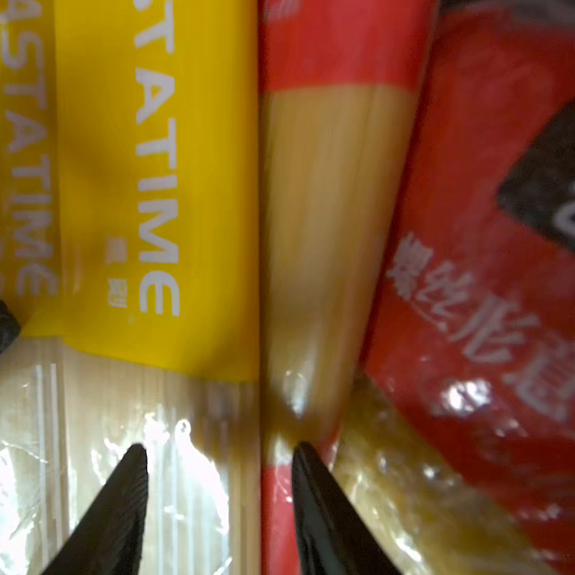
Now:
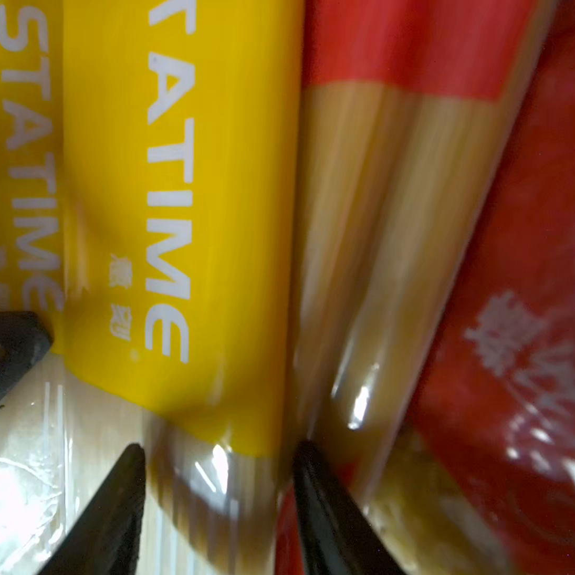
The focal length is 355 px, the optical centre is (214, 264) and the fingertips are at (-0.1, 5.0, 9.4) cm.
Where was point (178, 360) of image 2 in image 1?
[170, 316]
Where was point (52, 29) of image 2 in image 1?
[47, 50]
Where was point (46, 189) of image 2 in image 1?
[42, 186]
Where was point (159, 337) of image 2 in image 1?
[153, 300]
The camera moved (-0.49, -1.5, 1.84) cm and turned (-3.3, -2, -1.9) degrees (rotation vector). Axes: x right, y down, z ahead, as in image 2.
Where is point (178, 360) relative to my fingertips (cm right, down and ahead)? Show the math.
Same point in image 1: (170, 316)
Lens distortion: small
With the camera's turn undone = (170, 316) rotated by (3.3, 2, 1.9) degrees = (181, 294)
Shift in y = 294 − 360 = -66 px
Pixels from centre = 294 − 264 = 30 px
Depth = (focal length × move down − pixels from centre × move ahead) ÷ shift = (355 × (-1.5) − 30 × 1.84) ÷ (-66) = (-532.5 − 55.2) ÷ (-66) = -587.7 ÷ (-66) = 8.9 cm
Right of the camera = (x − centre x) × depth ÷ focal length = (178 − 214) × 8.9 ÷ 355 = -0.9 cm
Down from the camera = (y − centre y) × depth ÷ focal length = (360 − 264) × 8.9 ÷ 355 = 2.4 cm
From the fingertips = (right, down, depth) − fingertips = (-0.9, 2.4, 8.9) − (-0.1, 5.0, 9.4) = (-0.8, -2.6, -0.5) cm
Is that point where the fingertips would close? no
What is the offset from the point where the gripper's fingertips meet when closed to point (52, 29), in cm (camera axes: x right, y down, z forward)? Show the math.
Same point in image 1: (47, 50)
Lens distortion: small, but non-square pixels can throw off triangulation
Depth by eye ≈ 11.5 cm
Right of the camera ≈ -5.2 cm
Down from the camera ≈ -7.1 cm
From the fingertips = (right, down, depth) − fingertips = (-5.2, -7.1, 11.5) − (-0.1, 5.0, 9.4) = (-5.1, -12.1, 2.1) cm
Is that point where the fingertips would close? no
